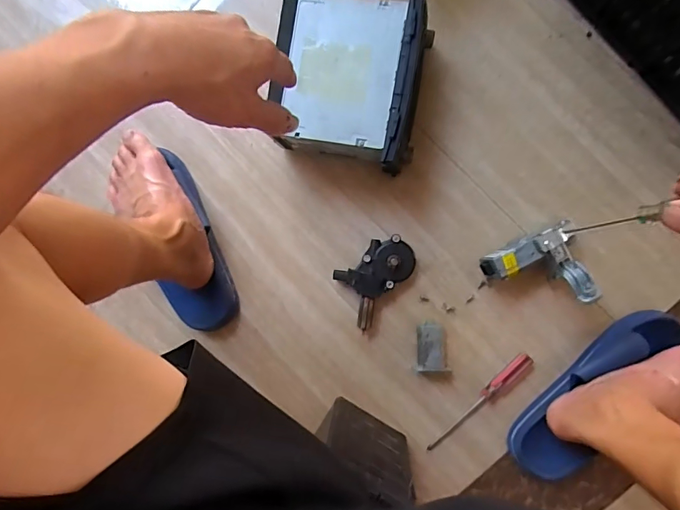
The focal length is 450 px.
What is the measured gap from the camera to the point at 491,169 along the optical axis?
637 millimetres

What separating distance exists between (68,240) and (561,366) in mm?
636

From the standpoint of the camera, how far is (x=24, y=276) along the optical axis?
0.26 meters

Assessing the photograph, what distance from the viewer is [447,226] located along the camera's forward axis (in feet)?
2.14

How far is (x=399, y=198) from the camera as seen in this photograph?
0.66m

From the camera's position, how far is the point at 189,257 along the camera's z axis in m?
0.58

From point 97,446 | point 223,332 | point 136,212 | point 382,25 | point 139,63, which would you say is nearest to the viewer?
point 139,63

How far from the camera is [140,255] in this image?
45.6cm

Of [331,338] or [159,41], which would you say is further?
[331,338]

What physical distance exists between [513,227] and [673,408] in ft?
0.95

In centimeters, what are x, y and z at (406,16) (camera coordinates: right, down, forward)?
(7.7, -27.8, 52.6)

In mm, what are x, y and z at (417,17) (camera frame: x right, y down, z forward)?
(89, -273, 520)

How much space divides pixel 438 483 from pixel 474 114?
537 millimetres

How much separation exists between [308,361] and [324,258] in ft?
0.51

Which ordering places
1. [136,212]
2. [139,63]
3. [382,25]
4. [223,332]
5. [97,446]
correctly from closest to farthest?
[139,63] < [97,446] < [382,25] < [136,212] < [223,332]

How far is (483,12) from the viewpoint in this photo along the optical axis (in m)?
0.64

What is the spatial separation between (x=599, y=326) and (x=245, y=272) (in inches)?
20.11

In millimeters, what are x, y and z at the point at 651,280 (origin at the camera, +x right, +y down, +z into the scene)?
(432, 35, 641)

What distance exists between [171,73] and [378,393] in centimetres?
54.8

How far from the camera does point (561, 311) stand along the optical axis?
64.4cm

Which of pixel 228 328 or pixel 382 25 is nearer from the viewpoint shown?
pixel 382 25

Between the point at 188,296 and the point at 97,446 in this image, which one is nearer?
the point at 97,446

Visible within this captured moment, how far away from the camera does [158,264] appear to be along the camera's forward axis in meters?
0.50
